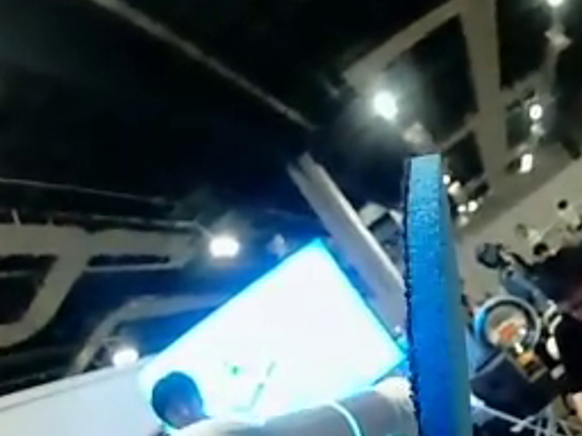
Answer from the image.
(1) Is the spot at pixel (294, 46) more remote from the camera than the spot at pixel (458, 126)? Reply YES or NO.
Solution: NO
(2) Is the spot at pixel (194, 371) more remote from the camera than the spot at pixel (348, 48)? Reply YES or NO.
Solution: NO
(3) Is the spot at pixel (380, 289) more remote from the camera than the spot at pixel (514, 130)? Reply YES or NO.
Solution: NO
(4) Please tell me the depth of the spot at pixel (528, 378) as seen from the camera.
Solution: About 2.41 m.
